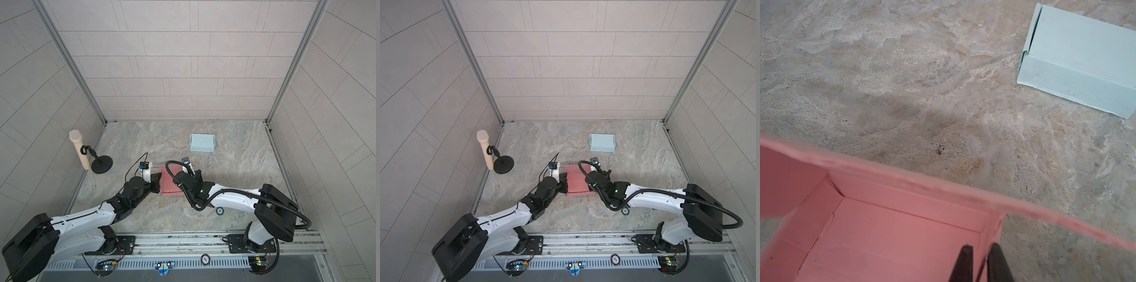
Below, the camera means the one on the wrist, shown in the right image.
> how far till the fingertips are even with the closed light-blue box located at column 1086, row 61
(Unit: centimeters) Just the number.
20.9
> What left-right and up-down translation of the end effector aligns it with the closed light-blue box located at column 1086, row 61, leaving depth alone in centimeters?
right: 13.8; up: 4.0
